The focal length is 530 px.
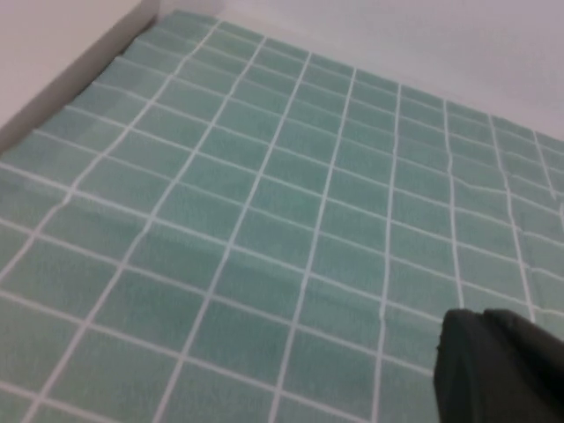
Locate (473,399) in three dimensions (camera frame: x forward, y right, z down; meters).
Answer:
(0.080, 0.030, 0.027)

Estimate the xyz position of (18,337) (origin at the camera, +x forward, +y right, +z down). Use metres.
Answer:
(0.234, -0.112, 0.052)

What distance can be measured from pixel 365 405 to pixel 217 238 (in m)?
0.122

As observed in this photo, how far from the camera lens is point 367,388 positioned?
255 mm

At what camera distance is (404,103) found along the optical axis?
1.653ft

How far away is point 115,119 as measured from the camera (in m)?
0.374

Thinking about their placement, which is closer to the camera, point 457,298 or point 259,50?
point 457,298

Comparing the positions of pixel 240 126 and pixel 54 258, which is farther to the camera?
pixel 240 126

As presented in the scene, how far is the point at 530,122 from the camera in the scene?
54.6cm

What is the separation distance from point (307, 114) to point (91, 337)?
10.63 inches

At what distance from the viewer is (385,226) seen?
0.352 m

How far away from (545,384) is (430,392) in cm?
19.1

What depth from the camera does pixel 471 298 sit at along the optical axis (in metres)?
0.320

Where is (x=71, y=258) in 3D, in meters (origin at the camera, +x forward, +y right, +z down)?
(0.273, -0.103, 0.020)

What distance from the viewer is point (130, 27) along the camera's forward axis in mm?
462

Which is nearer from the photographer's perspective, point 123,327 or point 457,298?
point 123,327

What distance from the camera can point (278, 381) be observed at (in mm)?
247

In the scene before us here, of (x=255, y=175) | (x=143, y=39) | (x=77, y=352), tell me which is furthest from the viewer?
(x=143, y=39)

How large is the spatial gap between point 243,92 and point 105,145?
0.141m

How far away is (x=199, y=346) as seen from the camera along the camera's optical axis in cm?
25.1

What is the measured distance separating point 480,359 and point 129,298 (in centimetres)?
20.4

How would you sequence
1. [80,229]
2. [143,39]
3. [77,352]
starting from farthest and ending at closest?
[143,39], [80,229], [77,352]

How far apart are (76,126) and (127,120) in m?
0.035
